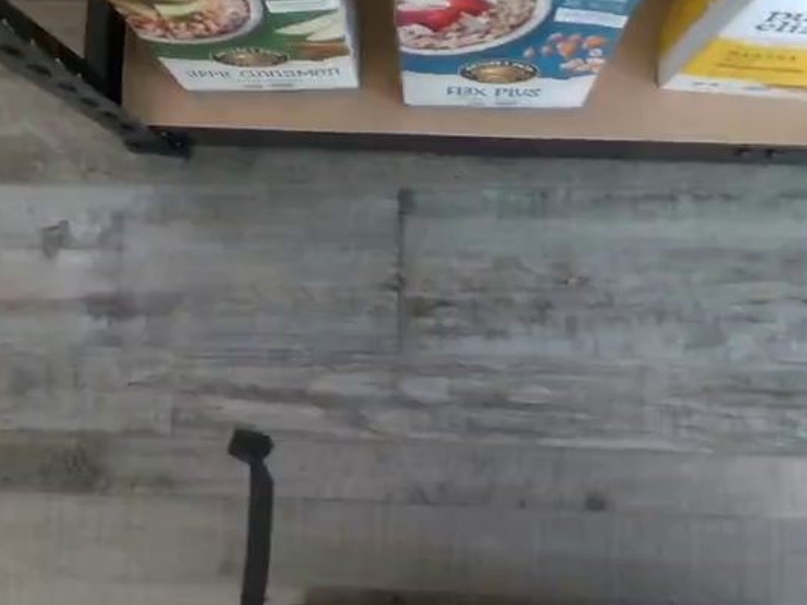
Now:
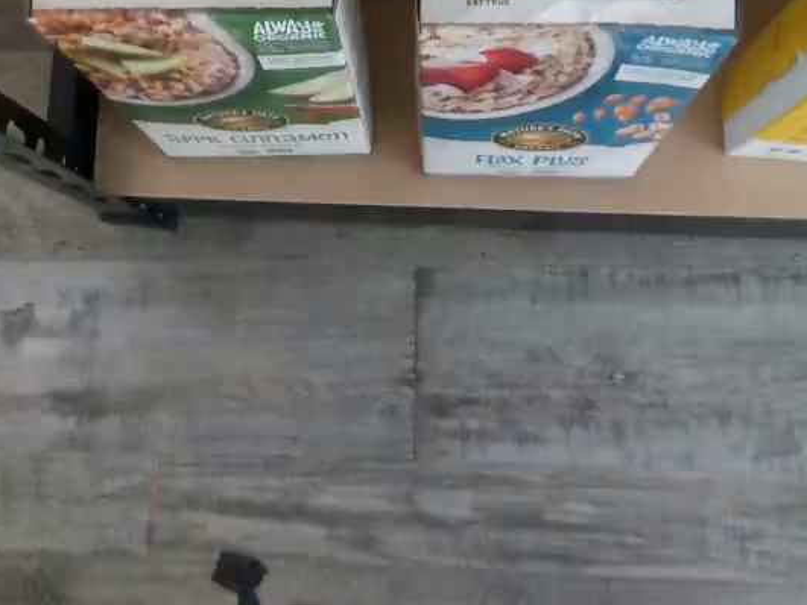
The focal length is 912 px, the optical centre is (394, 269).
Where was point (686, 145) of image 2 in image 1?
[627, 81]
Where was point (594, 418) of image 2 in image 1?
[551, 316]
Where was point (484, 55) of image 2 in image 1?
[447, 0]
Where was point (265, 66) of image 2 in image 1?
[271, 9]
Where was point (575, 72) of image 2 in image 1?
[521, 14]
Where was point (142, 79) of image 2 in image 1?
[169, 21]
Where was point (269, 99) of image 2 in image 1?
[274, 38]
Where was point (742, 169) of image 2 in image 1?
[673, 101]
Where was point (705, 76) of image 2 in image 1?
[624, 18]
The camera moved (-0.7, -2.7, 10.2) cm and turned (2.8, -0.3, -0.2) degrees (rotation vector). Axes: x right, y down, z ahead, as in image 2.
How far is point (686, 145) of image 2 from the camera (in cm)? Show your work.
Match in image 1: (627, 81)
Lens distortion: small
Corrected for the turn = (627, 81) rotated by (-2.8, 0.3, 0.2) degrees = (631, 128)
Parallax in x = 631 - 686 = -55 px
Pixels from centre = 631 - 394 = 237 px
Depth = (focal length × move right - pixels from centre × move ahead) / parallax = (912 × (-0.7) - 237 × 10.2) / (-55) = (-638.4 - 2417.4) / (-55) = -3055.8 / (-55) = 55.6 cm
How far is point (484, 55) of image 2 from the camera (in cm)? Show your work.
Match in image 1: (447, 0)
Lens distortion: small
Corrected for the turn = (447, 0) rotated by (-2.8, 0.3, 0.2) degrees = (452, 48)
Parallax in x = 452 - 484 = -32 px
Pixels from centre = 452 - 394 = 58 px
Depth = (focal length × move right - pixels from centre × move ahead) / parallax = (912 × (-0.7) - 58 × 10.2) / (-32) = (-638.4 - 591.6) / (-32) = -1230 / (-32) = 38.4 cm
